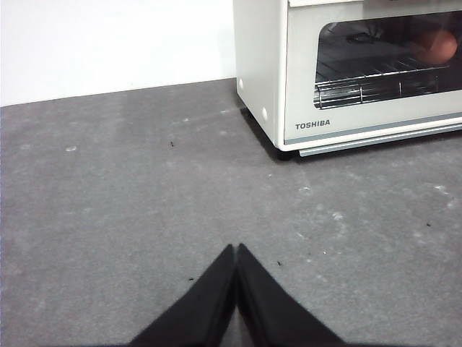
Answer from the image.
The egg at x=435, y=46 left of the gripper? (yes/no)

No.

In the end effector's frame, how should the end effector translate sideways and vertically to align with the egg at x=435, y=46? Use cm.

21.6 to the right and 7.5 up

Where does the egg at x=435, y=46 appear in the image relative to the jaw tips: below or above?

Above.

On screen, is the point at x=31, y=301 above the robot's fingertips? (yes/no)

No.

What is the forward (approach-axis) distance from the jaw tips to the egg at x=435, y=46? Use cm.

27.9

